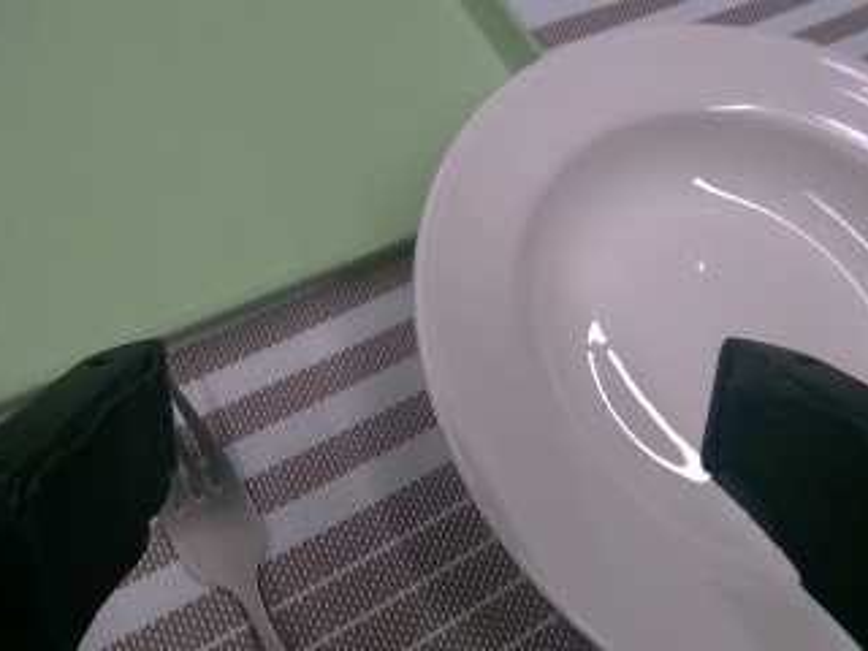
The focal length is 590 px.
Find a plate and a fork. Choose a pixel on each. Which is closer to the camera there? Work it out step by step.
Plate: at (693, 245), depth ≈ 20.4 cm
Fork: at (218, 530), depth ≈ 15.9 cm
Depths: 15.9 < 20.4
Closer: fork
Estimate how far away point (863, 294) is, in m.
0.20
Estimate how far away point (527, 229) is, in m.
0.18
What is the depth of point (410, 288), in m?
0.20
